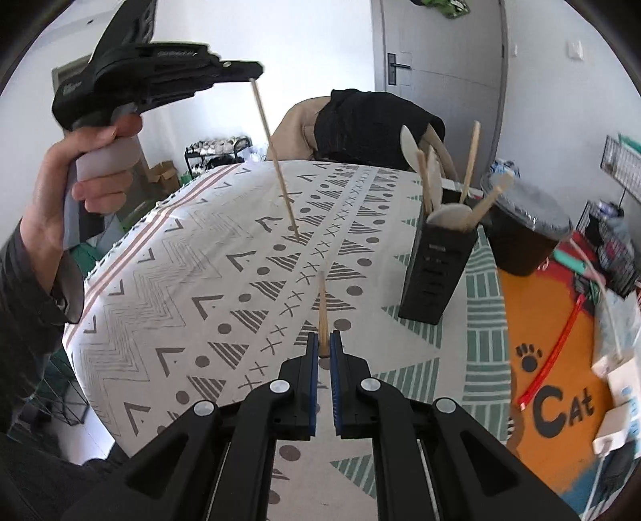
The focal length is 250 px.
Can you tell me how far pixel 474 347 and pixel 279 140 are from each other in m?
0.675

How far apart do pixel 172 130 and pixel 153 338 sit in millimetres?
2622

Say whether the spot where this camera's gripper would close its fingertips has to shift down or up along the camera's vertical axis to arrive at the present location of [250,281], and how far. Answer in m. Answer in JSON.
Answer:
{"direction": "up", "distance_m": 0.029}

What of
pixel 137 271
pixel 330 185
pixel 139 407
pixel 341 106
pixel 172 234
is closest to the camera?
pixel 139 407

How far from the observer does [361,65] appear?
115.6 centimetres

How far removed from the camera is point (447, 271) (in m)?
0.191

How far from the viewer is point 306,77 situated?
1.314 meters

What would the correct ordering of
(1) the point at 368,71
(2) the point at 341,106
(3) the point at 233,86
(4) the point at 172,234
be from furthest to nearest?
(3) the point at 233,86
(1) the point at 368,71
(2) the point at 341,106
(4) the point at 172,234

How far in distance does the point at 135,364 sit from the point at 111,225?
157.7cm

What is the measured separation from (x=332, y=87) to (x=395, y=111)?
47.38 inches

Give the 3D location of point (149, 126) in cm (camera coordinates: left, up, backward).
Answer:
(190.4, 165.9, -187.5)

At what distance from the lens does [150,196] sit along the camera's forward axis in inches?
90.42

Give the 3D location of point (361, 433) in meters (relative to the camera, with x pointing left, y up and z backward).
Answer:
(-0.014, -0.052, -0.068)

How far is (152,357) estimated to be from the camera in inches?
9.27

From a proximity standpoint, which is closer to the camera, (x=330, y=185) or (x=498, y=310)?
(x=498, y=310)

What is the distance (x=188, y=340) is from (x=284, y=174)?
40.6 centimetres

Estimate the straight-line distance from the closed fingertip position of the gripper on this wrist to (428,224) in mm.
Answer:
117

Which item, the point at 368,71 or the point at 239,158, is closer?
the point at 368,71

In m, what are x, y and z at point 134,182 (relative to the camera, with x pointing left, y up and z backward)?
(2.084, 1.045, -2.042)

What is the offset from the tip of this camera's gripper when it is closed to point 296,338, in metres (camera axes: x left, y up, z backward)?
(0.025, -0.028, -0.117)

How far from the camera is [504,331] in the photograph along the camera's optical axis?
211 millimetres

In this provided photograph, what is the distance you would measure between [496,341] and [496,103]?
1.725m

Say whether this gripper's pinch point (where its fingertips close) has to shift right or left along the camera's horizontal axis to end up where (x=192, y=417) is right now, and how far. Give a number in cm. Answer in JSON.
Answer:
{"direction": "left", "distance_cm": 4.1}

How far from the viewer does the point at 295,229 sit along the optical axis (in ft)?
1.200

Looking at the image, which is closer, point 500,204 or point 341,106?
point 500,204

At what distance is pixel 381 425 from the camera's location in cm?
6.1

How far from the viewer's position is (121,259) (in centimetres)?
37.5
